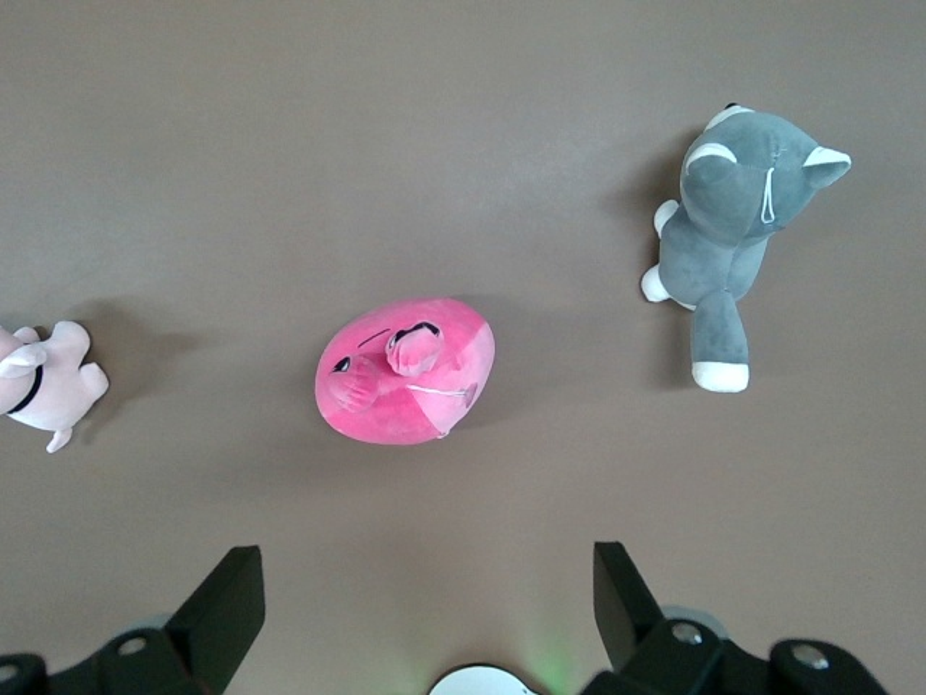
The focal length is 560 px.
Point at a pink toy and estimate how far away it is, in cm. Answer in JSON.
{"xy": [400, 375], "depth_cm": 49.3}
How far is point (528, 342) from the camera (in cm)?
64.8
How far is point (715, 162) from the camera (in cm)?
46.7
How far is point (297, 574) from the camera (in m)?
0.702
